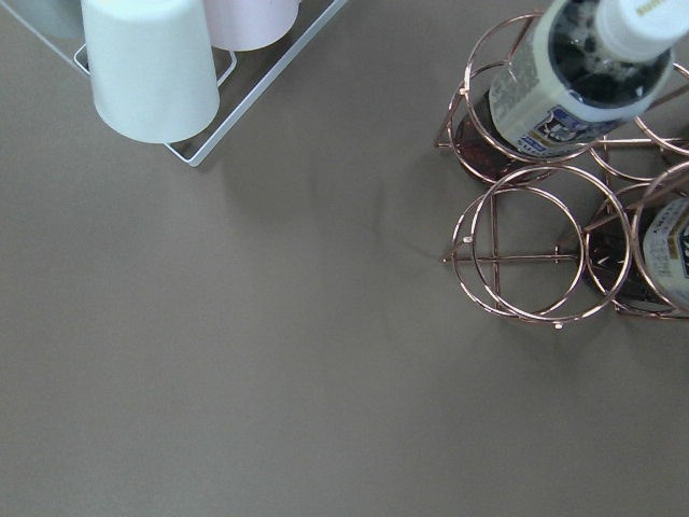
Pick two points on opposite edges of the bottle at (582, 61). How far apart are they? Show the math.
Physical size ≈ 5.6 cm
Edges: (536, 25), (644, 110)
Apparent size = √((644 − 536)² + (110 − 25)²) = 137 px
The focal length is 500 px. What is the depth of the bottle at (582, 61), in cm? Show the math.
Distance from the camera = focal length × physical size ÷ apparent size = 500 × 5.6 ÷ 137 = 20.4 cm
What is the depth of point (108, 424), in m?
0.377
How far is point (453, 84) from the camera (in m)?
0.389
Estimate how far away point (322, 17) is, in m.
0.395
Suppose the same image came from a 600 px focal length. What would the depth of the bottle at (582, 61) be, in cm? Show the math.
Distance from the camera = focal length × physical size ÷ apparent size = 600 × 5.6 ÷ 137 = 24.5 cm
